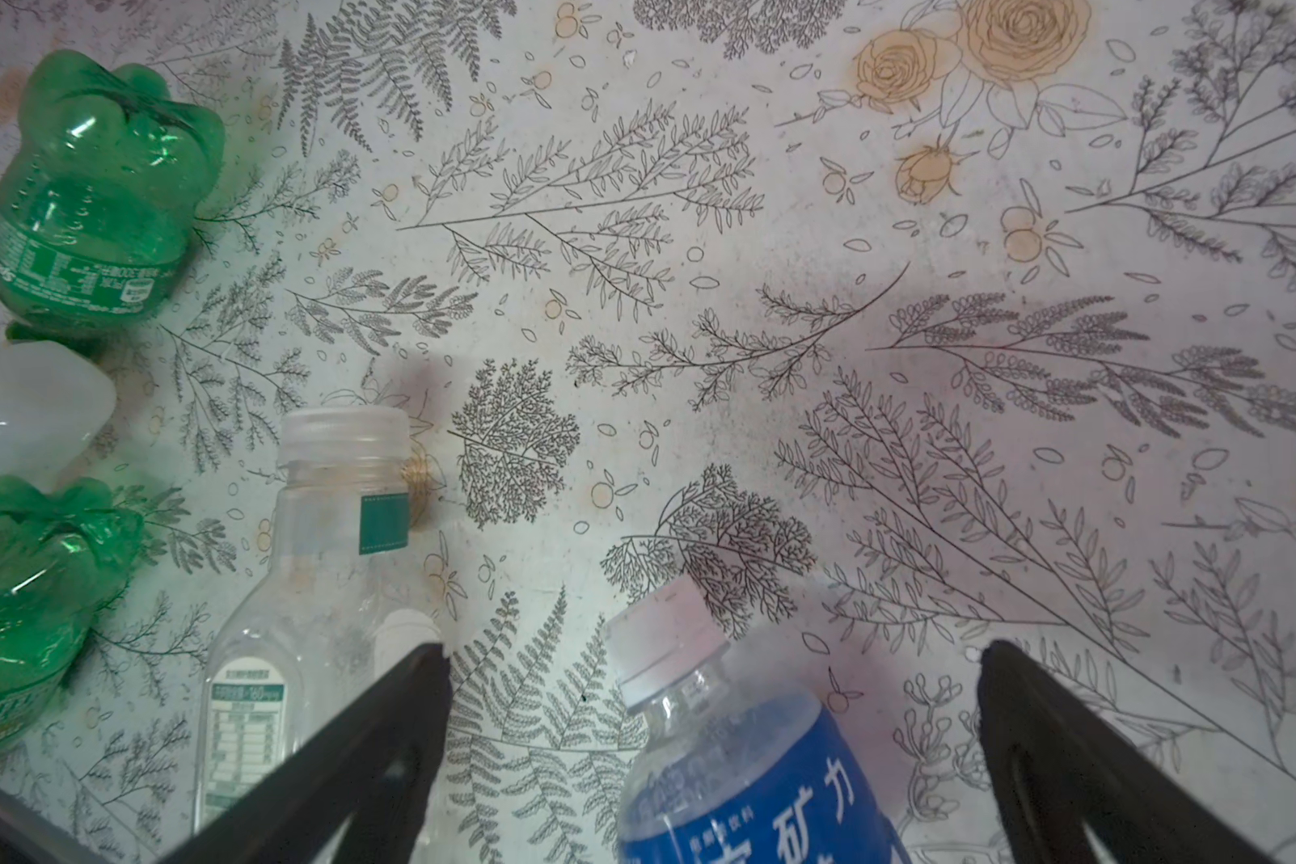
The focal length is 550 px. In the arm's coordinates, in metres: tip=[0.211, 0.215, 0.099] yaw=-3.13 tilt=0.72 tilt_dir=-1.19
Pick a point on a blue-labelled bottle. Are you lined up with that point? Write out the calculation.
Blue-labelled bottle: at (749, 785)
Where the gripper would land if lowered straight down: (792, 585)
Error right in the image ≈ -0.001 m
Error up in the image ≈ -0.031 m
Image right, in the arm's axes = (cos(yaw), sin(yaw)) = (cos(-3.13), sin(-3.13)) = (-1.000, -0.012)
Image up, in the arm's axes = (-sin(yaw), cos(yaw)) = (0.012, -1.000)
Move = error right × image right + error up × image up = -0.001 × (-1.000, -0.012) + (-0.031) × (0.012, -1.000) = (0.001, 0.031) m
Target = tip + move = (0.211, 0.215) + (0.001, 0.031) = (0.212, 0.246) m
Distance to move = √(0.001² + 0.031²) = 0.031 m
Lined up (within 0.02 m)? 0.031 ≥ 0.02, so no
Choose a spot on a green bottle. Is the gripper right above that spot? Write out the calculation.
Green bottle: at (107, 182)
Where the gripper would land if lowered straight down: (792, 585)
Error right in the image ≈ -0.276 m
Error up in the image ≈ 0.148 m
Image right, in the arm's axes = (cos(yaw), sin(yaw)) = (cos(-3.13), sin(-3.13)) = (-1.000, -0.012)
Image up, in the arm's axes = (-sin(yaw), cos(yaw)) = (0.012, -1.000)
Move = error right × image right + error up × image up = -0.276 × (-1.000, -0.012) + 0.148 × (0.012, -1.000) = (0.278, -0.145) m
Target = tip + move = (0.211, 0.215) + (0.278, -0.145) = (0.489, 0.070) m
Distance to move = √(0.278² + (-0.145)²) = 0.314 m
Lined up (within 0.02 m)? 0.314 ≥ 0.02, so no
